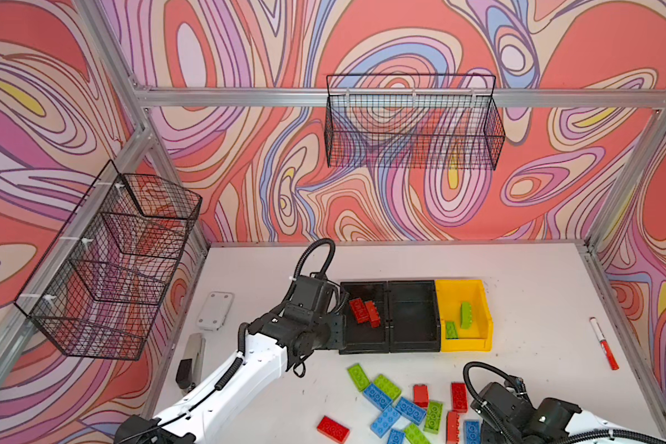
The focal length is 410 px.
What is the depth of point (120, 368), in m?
0.884
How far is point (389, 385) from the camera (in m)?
0.931
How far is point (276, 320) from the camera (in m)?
0.611
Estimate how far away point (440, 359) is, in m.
0.984
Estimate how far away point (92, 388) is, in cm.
79.6
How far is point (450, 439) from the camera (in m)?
0.852
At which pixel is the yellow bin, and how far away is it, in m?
(450, 295), 1.078 m
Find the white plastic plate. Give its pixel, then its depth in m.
(217, 306), 1.073 m
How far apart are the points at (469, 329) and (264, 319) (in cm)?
58.9
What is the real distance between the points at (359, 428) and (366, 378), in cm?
11.6
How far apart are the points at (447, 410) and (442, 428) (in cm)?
4.2
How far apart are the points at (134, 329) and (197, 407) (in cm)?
37.7
